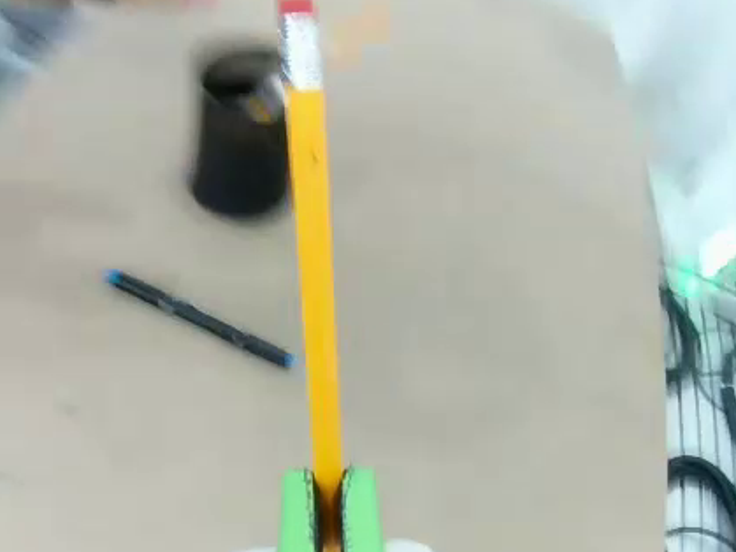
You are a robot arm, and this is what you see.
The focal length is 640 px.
**What's the distance to the table at 148,414 from the camera position?
Options: 72.4 centimetres | 147.1 centimetres | 298.8 centimetres | 35.6 centimetres**
35.6 centimetres

**distance from the table at 148,414 to the spot at pixel 176,46?
Options: 38.1 centimetres | 74.7 centimetres**
38.1 centimetres

**If I'm looking through this camera, how far away is the spot at pixel 371,426?
Options: 86.7 centimetres | 39.5 centimetres**
39.5 centimetres

**Work out how far the spot at pixel 692,109 is from the camera's viewpoint.
Options: 186.1 centimetres | 96.8 centimetres**
186.1 centimetres

**How do the spot at pixel 176,46 and the spot at pixel 222,482 compare, which is closer to the camera?
Options: the spot at pixel 176,46 | the spot at pixel 222,482**
the spot at pixel 222,482

**Tell me the distance from the viewpoint to the spot at pixel 104,392.
Options: 35.6 centimetres | 75.2 centimetres | 51.7 centimetres | 109.3 centimetres**
35.6 centimetres

**what depth is the spot at pixel 173,243 at
Options: 43.6 centimetres | 61.2 centimetres**
43.6 centimetres

**What's the distance from my viewpoint to the spot at pixel 522,81?
Options: 71.8 centimetres | 112.0 centimetres**
71.8 centimetres

